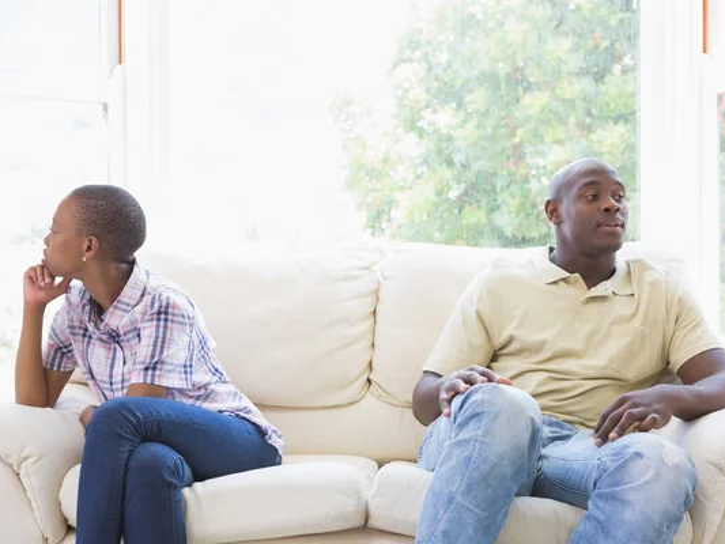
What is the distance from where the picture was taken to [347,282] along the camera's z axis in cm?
248

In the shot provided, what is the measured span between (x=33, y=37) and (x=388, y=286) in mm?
1354

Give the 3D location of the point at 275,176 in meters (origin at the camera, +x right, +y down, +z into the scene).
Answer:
(-0.29, -0.32, 3.16)

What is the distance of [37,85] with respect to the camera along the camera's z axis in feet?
9.43

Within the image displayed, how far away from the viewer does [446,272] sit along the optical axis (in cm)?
243

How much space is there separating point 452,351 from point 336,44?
1.43m

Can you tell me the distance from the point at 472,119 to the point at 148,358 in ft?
5.01

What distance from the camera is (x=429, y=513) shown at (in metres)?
1.62

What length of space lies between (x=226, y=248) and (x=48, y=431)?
0.83 metres

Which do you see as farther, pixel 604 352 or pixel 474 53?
pixel 474 53

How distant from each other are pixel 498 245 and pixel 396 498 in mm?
1401

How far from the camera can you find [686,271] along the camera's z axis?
7.80 ft

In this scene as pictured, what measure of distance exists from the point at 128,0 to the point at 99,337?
56.7 inches

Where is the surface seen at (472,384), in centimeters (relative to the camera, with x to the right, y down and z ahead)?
(21, 22, 184)

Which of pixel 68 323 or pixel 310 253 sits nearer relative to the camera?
pixel 68 323

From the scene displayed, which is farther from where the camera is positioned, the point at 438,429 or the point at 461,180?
the point at 461,180

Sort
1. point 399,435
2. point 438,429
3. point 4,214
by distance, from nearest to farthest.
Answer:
1. point 438,429
2. point 399,435
3. point 4,214

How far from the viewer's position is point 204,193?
10.5ft

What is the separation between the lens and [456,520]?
1.57 m

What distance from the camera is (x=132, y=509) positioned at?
1708 mm

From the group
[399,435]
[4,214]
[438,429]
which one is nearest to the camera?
[438,429]

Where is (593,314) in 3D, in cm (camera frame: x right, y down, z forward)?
(51, 10, 211)

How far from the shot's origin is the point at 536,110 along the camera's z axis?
3023 millimetres
